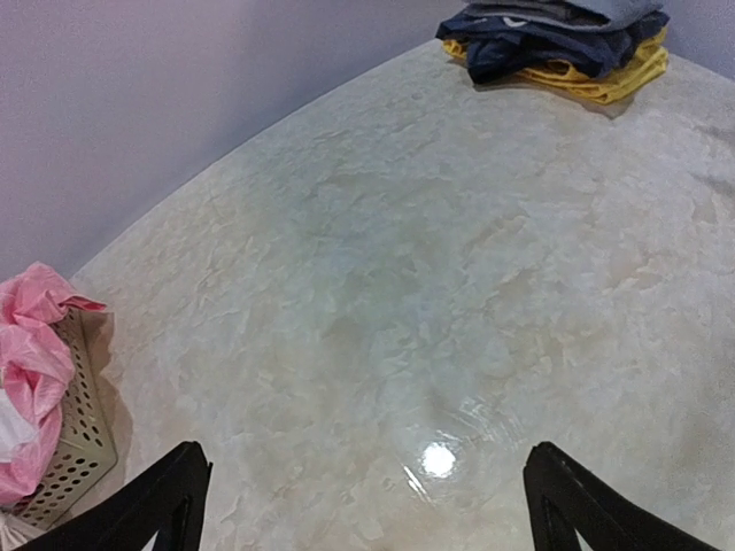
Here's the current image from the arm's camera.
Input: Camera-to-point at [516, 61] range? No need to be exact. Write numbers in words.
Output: Forty-one centimetres
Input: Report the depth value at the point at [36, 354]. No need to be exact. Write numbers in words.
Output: Twenty-two centimetres
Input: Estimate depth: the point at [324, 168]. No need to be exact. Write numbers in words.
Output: Forty-four centimetres
